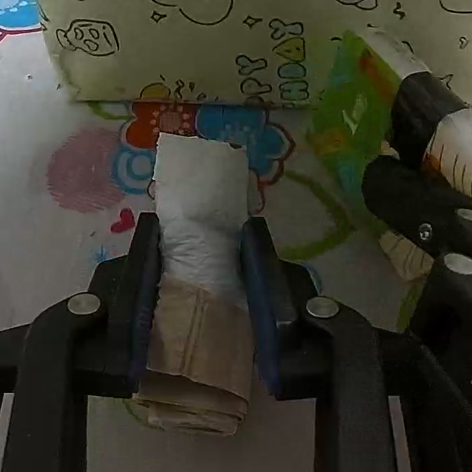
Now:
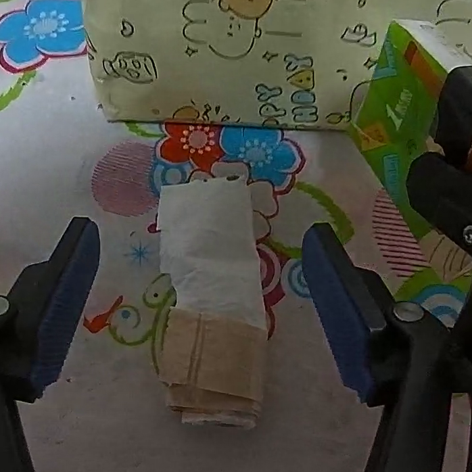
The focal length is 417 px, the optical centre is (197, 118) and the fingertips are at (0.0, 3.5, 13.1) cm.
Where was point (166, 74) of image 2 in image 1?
[129, 45]
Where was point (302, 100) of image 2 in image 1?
[291, 74]
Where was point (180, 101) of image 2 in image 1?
[148, 76]
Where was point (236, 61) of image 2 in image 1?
[212, 27]
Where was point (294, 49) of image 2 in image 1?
[281, 13]
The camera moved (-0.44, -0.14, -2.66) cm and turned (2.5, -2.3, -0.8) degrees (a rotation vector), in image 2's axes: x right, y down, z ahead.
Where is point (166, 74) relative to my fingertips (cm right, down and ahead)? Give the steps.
In image 1: (129, 45)
Lens distortion: small
Corrected for the turn = (129, 45) rotated by (-2.5, 2.3, 0.8) degrees = (147, 63)
Shift in x = 147 - 166 = -19 px
Pixels from centre = 147 - 197 = -50 px
Depth = (focal length × move right - pixels from centre × move ahead) / shift = (417 × (-0.44) - (-50) × (-2.66)) / (-19) = (-183.48 - 133) / (-19) = -316.48 / (-19) = 16.7 cm
Right of the camera = (x - centre x) × depth / focal length = (166 - 197) × 16.7 / 417 = -1.2 cm
Down from the camera = (y - centre y) × depth / focal length = (74 - 118) × 16.7 / 417 = -1.8 cm
From the fingertips = (right, down, depth) - fingertips = (-1.2, -1.8, 16.7) - (0.0, 3.5, 13.1) = (-1.2, -5.3, 3.6) cm
Between the fingers? no
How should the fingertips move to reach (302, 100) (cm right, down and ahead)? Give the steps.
In image 1: (291, 74)
Lens distortion: small
Corrected for the turn = (291, 74) rotated by (-2.5, 2.3, 0.8) degrees = (309, 93)
Shift in x = 309 - 302 = 7 px, too small to triangulate
Estimated depth ≈ 18.1 cm
Right of the camera = (x - centre x) × depth / focal length = (302 - 197) × 18.1 / 417 = 4.6 cm
Down from the camera = (y - centre y) × depth / focal length = (100 - 118) × 18.1 / 417 = -0.8 cm
From the fingertips = (right, down, depth) - fingertips = (4.6, -0.8, 18.1) - (0.0, 3.5, 13.1) = (4.6, -4.3, 5.0) cm
Between the fingers? no
